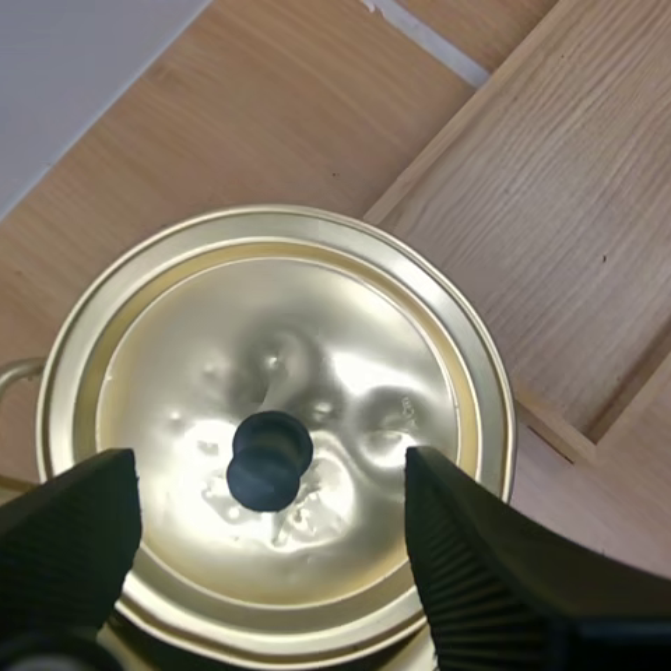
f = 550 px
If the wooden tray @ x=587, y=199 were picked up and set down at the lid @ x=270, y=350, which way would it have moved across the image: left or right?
left

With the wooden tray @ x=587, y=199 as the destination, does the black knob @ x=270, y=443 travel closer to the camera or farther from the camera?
farther

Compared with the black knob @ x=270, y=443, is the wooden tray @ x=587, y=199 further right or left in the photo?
right

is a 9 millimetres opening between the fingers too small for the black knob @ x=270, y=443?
yes

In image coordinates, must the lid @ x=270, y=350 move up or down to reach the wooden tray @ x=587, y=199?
up

